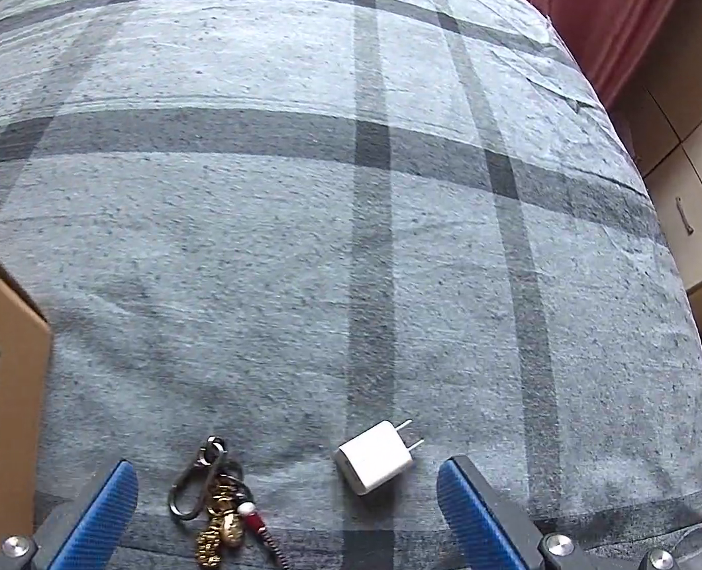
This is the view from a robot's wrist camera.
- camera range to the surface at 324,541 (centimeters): 18.0
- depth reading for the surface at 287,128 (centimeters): 30.5
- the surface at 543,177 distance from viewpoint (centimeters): 35.1
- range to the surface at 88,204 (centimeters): 24.1
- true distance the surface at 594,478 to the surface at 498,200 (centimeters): 22.5
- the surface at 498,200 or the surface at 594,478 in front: surface at 594,478
